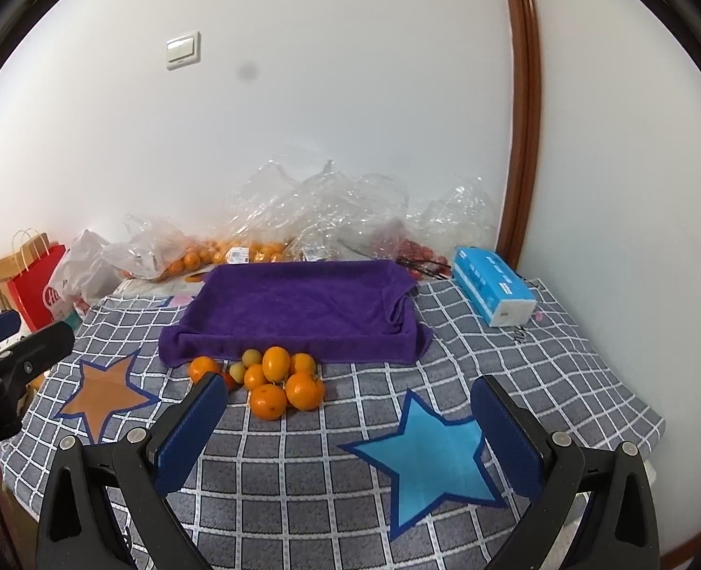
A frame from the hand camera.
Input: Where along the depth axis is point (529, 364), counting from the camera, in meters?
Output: 0.332 meters
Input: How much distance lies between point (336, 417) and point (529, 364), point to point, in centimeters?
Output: 27.0 centimeters
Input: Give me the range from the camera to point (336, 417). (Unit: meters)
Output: 0.287 meters
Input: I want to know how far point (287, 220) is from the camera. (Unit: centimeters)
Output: 57.2 centimeters
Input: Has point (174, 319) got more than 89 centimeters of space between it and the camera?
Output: Nope
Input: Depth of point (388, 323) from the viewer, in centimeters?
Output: 40.7 centimeters
